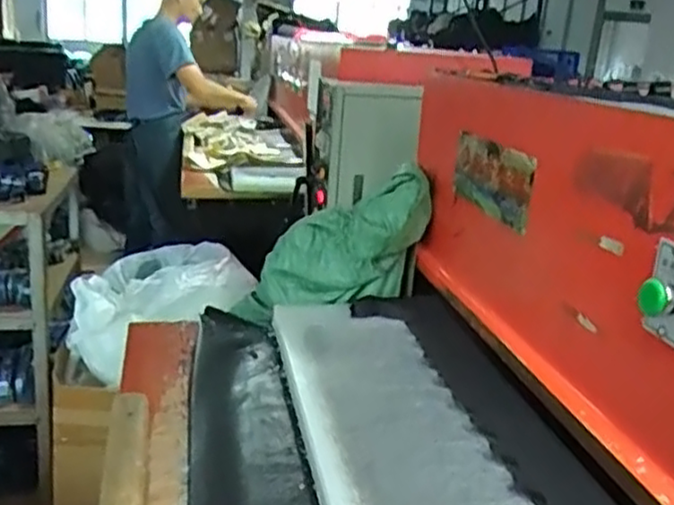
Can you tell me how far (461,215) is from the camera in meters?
1.159

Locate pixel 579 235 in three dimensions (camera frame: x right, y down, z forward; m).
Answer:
(0.280, -0.019, 0.824)

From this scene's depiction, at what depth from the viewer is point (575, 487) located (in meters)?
0.699

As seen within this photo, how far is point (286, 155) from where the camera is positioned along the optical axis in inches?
92.61

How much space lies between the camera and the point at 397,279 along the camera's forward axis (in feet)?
4.117

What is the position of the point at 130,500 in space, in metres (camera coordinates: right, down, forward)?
(-0.192, 0.232, 0.665)

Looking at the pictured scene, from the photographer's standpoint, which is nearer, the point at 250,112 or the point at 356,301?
the point at 356,301

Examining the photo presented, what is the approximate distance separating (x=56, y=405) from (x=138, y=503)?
3.884 feet

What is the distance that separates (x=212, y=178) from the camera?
2.119 metres

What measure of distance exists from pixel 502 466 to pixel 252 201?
1416 millimetres

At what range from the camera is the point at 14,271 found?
179.1 cm

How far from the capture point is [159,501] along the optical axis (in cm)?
72.2

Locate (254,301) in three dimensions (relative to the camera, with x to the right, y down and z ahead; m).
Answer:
(-0.157, 0.094, 1.369)

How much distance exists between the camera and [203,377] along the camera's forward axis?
3.240ft

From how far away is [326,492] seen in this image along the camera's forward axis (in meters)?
0.742

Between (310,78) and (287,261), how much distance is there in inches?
45.57

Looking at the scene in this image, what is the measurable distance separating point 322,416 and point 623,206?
17.27 inches

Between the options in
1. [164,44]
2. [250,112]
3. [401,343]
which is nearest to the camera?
[401,343]

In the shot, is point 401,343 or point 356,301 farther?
point 356,301

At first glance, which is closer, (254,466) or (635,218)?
(635,218)

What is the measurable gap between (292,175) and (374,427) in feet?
3.986

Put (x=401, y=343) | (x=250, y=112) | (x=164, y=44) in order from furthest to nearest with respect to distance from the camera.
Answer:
1. (x=250, y=112)
2. (x=164, y=44)
3. (x=401, y=343)

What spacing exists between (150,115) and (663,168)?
2.341 meters
